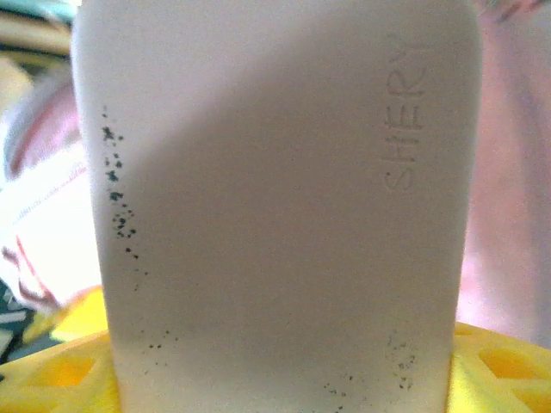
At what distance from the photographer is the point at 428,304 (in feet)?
0.206

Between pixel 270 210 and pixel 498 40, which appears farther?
pixel 498 40

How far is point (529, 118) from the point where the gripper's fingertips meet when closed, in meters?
0.194

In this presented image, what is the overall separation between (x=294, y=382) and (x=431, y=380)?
0.027m

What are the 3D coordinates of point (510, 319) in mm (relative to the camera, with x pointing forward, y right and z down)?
(204, 143, 66)

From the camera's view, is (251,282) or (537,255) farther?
(537,255)

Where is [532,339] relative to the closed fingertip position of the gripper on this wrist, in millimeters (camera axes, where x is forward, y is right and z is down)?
(103, 148, 41)

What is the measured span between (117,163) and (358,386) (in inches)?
2.40

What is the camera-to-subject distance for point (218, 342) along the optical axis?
0.063 meters

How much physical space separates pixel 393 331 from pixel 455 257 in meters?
0.018

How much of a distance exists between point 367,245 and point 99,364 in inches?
2.29

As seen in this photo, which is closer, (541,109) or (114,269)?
(114,269)

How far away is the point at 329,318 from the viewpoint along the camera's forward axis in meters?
0.062

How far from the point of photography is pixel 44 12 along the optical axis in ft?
2.163

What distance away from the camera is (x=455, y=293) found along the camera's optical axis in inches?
2.50

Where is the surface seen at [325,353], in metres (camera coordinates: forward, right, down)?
(0.064, 0.009, 0.027)

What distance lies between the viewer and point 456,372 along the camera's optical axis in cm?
6.3

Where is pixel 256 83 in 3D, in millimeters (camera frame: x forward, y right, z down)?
(54, -3, -20)

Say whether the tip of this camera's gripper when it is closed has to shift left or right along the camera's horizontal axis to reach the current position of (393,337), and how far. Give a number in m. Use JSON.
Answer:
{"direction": "right", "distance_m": 0.020}

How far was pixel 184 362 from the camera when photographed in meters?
0.064

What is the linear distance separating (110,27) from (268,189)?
35mm

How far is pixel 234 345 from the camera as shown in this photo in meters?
0.063

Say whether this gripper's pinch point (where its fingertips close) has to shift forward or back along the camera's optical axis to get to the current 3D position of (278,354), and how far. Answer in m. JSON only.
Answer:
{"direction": "back", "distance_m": 0.029}

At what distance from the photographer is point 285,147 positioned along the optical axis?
2.20 inches
